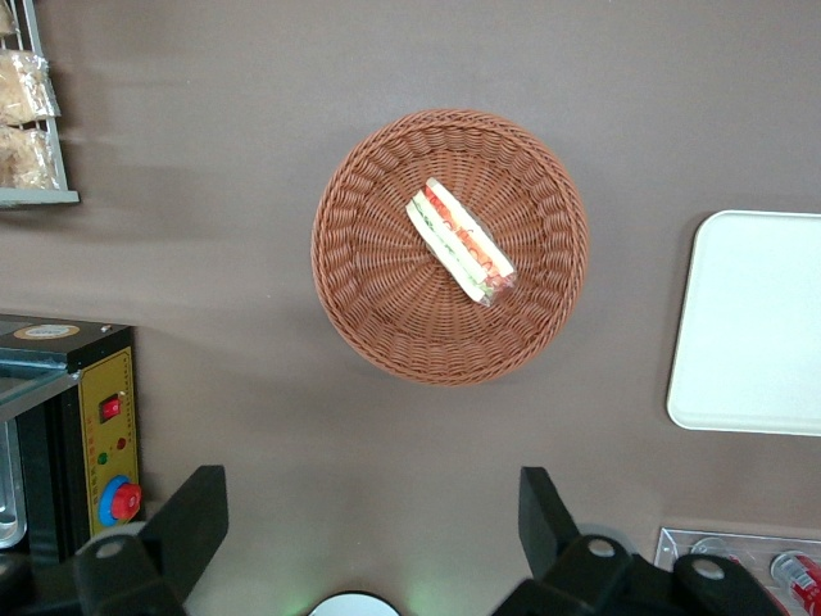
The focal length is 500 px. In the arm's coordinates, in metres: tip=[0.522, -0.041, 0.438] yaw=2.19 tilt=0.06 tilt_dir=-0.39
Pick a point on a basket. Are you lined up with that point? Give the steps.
Basket: at (391, 300)
Where the gripper would land: (420, 286)
Offset right in the picture ≈ -0.033 m
Offset up in the picture ≈ -0.017 m
Picture right, in the arm's axes = (cos(yaw), sin(yaw)) = (cos(2.19), sin(2.19)) = (-0.580, 0.814)
Picture up, in the arm's axes = (-sin(yaw), cos(yaw)) = (-0.814, -0.580)
Move = offset right × picture right + offset up × picture up = -0.033 × (-0.580, 0.814) + (-0.017) × (-0.814, -0.580) = (0.033, -0.017) m
Goal = tip + move = (0.522, -0.041) + (0.033, -0.017) = (0.555, -0.058) m
Length of the move = √(0.033² + (-0.017)²) = 0.037 m
Lined up (within 0.02 m)? 0.037 ≥ 0.02, so no
